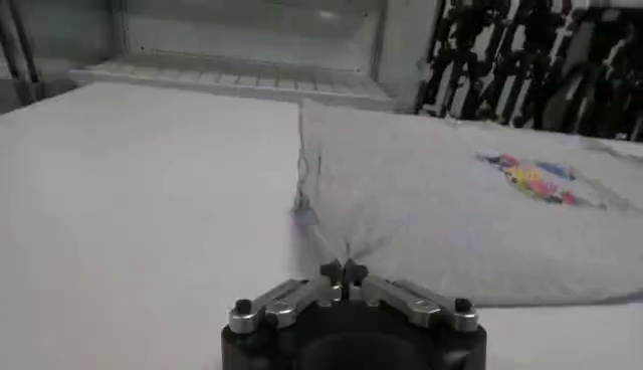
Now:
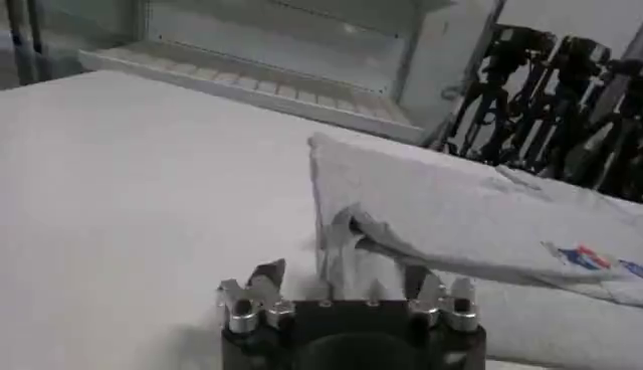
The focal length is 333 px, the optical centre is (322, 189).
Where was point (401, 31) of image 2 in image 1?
[370, 9]
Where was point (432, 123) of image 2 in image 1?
[408, 93]
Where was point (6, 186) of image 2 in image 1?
[43, 178]
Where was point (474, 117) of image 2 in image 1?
[449, 82]
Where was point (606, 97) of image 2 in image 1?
[575, 46]
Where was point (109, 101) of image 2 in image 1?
[107, 108]
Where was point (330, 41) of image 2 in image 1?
[303, 29]
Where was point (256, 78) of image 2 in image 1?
[238, 74]
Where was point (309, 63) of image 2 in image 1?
[287, 53]
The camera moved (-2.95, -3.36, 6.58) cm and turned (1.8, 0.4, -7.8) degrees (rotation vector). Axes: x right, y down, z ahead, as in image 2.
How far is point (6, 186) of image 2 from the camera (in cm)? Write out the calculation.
Match in image 1: (43, 178)
Lens distortion: small
Corrected for the turn = (43, 178) rotated by (-1.8, -0.4, 7.8) degrees = (43, 150)
Shift in x = 43 - 6 = 37 px
Pixels from centre = 43 - 322 = -279 px
Depth = (focal length * move right - pixels from centre * move ahead) / shift = (333 * (-2.95) - (-279) * 6.58) / 37 = (-982.35 - (-1835.82)) / 37 = 853.47 / 37 = 23.1 cm
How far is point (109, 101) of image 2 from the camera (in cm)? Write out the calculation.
Match in image 1: (107, 108)
Lens distortion: small
Corrected for the turn = (107, 108) rotated by (-1.8, -0.4, 7.8) degrees = (118, 90)
Shift in y = 90 - 101 = -11 px
Pixels from centre = 90 - 189 = -99 px
Depth = (focal length * move down - pixels from centre * move ahead) / shift = (333 * (-3.36) - (-99) * 6.58) / (-11) = (-1118.88 - (-651.42)) / (-11) = -467.46 / (-11) = 42.5 cm
